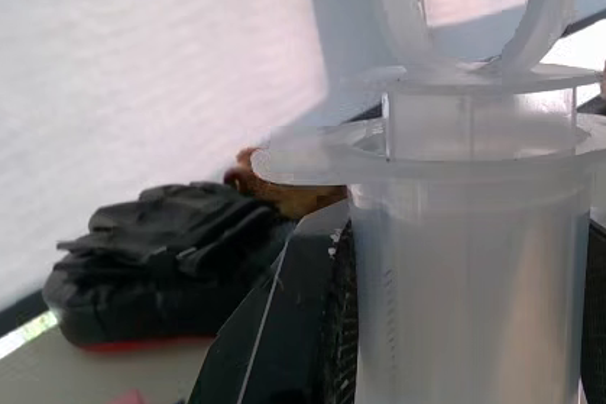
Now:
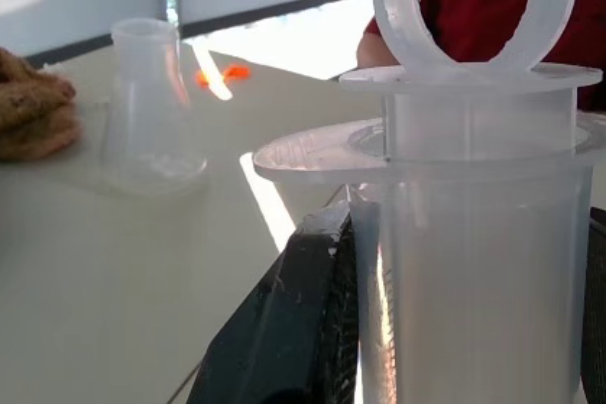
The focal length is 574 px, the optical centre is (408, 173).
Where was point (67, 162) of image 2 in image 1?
hidden
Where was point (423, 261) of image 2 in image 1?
moved
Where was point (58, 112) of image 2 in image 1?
hidden
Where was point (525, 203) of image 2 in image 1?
moved
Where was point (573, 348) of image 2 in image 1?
on the gripper
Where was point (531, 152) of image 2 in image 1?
moved
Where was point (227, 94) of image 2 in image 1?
hidden
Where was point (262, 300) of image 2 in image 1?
on the gripper
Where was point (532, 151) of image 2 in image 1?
moved
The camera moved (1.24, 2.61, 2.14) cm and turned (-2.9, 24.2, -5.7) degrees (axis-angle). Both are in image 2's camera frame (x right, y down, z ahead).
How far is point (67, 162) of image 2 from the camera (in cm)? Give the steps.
In image 1: hidden, so can't triangulate
Depth by eye ~ 48.0 cm
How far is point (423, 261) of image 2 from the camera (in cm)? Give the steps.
In image 1: it moved, so can't triangulate
Depth by eye ~ 8.4 cm
